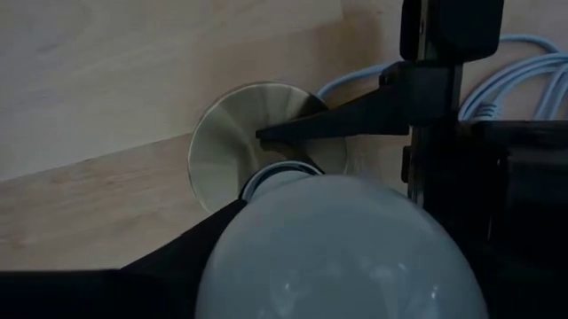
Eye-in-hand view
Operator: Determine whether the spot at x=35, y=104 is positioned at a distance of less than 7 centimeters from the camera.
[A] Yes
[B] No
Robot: B
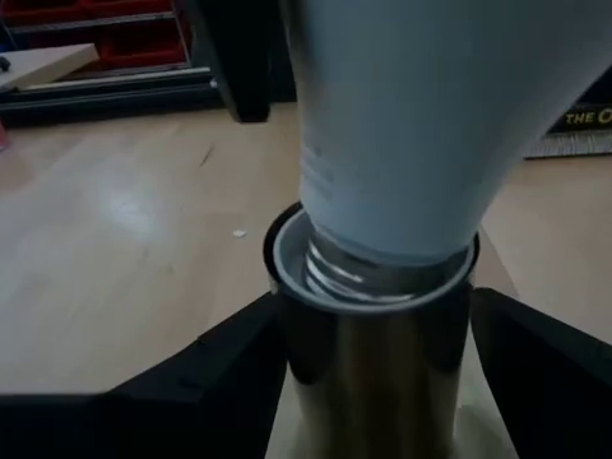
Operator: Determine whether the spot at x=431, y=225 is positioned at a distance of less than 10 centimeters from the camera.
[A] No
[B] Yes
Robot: B
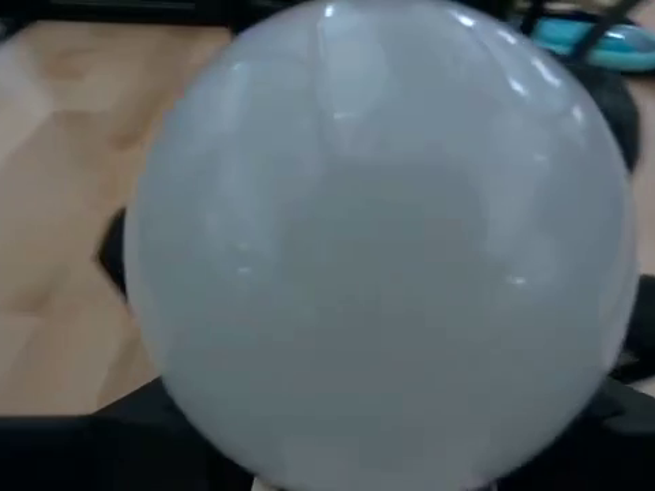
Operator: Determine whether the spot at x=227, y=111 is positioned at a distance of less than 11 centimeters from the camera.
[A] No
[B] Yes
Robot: B
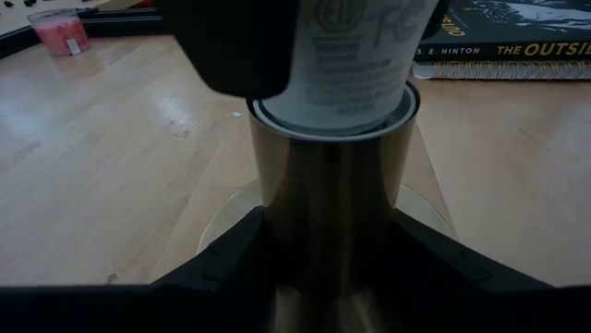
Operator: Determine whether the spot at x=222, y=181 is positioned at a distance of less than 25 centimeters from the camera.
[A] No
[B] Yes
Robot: B
